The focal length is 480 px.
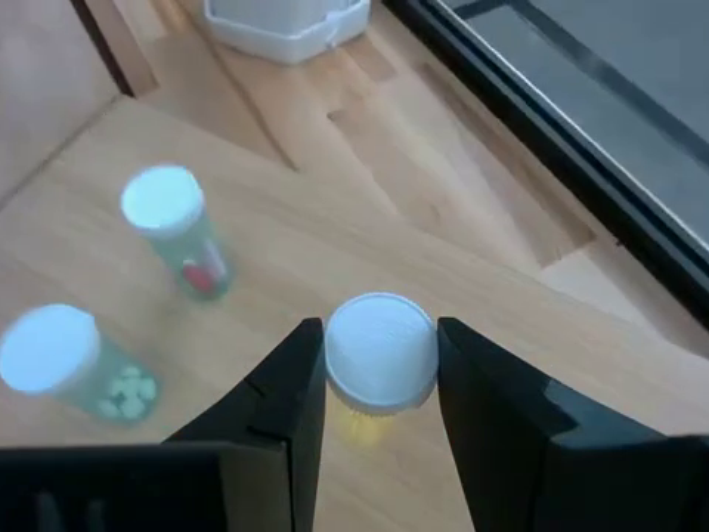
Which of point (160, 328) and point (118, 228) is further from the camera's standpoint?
point (118, 228)

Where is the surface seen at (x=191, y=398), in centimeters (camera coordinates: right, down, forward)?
(-6.4, 5.2, 18.8)

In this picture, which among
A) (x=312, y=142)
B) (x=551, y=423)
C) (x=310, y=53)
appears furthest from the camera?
(x=310, y=53)

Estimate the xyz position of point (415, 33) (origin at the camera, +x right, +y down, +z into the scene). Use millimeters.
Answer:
(46, -174, 355)

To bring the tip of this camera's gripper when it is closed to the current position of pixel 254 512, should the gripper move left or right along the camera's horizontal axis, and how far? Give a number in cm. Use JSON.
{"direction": "left", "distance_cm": 1.7}

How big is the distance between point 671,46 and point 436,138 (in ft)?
5.610

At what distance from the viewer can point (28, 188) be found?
0.235m

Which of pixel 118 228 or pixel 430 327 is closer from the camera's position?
pixel 430 327

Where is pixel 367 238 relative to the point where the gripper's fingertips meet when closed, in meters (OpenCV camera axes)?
(-0.003, -0.030, 0.113)

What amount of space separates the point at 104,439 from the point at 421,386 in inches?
5.57

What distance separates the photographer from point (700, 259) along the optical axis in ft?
0.804

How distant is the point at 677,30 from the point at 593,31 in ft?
0.916

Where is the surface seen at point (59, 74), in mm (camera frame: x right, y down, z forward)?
(-215, -140, 340)

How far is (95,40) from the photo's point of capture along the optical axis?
0.357 m

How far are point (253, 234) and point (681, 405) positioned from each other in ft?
0.625

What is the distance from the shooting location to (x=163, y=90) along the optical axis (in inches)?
13.01

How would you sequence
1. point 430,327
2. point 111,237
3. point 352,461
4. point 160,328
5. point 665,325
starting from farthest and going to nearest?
point 665,325
point 111,237
point 160,328
point 352,461
point 430,327

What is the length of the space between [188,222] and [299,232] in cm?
7.2

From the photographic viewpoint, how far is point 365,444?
18.0 centimetres

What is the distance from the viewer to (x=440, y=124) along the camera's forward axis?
0.314m

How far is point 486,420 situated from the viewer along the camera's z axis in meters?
0.079

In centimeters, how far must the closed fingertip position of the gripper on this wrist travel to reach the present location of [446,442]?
9.0

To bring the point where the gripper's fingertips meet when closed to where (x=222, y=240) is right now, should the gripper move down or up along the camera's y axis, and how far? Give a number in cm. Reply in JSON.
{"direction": "up", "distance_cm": 2.9}

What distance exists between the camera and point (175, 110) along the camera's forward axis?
12.67 inches

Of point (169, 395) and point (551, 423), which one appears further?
point (169, 395)

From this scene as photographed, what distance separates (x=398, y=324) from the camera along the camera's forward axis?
0.106m

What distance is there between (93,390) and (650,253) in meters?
0.270
